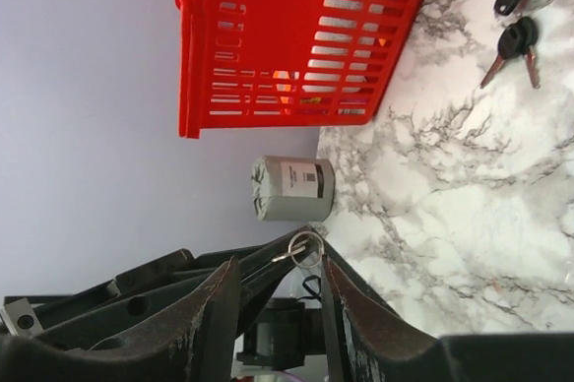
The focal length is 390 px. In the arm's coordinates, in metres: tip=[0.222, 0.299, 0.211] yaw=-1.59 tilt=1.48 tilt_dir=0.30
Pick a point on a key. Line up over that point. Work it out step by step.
Key: at (511, 45)
Where the gripper would land: right of the picture
Error right in the picture ≈ -0.019 m
Error up in the picture ≈ 0.182 m
Picture right, in the arm's axes = (cos(yaw), sin(yaw)) = (cos(-1.59), sin(-1.59)) = (-0.019, -1.000)
Picture up, in the arm's axes = (-sin(yaw), cos(yaw)) = (1.000, -0.019)
Move = error right × picture right + error up × picture up = -0.019 × (-0.019, -1.000) + 0.182 × (1.000, -0.019) = (0.182, 0.016) m
Goal = tip + move = (0.222, 0.299) + (0.182, 0.016) = (0.404, 0.315) m
Length of the move = √(0.182² + 0.016²) = 0.183 m
Lined up already (within 0.02 m)? 0.183 ≥ 0.02, so no
